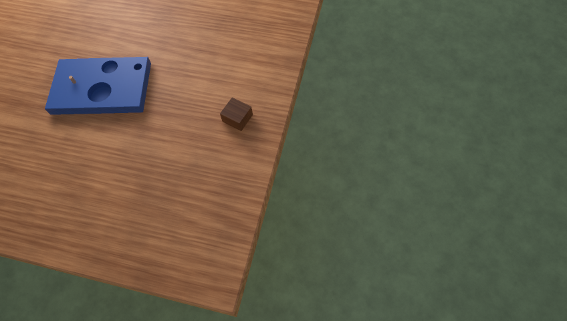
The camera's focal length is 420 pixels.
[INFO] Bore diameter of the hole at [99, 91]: 1.4 in
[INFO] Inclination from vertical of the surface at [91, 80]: 89 degrees
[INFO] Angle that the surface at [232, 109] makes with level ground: 0 degrees
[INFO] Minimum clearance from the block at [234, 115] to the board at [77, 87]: 4.7 in
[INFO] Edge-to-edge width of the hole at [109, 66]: 1.0 in
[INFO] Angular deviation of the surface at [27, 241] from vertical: 90 degrees
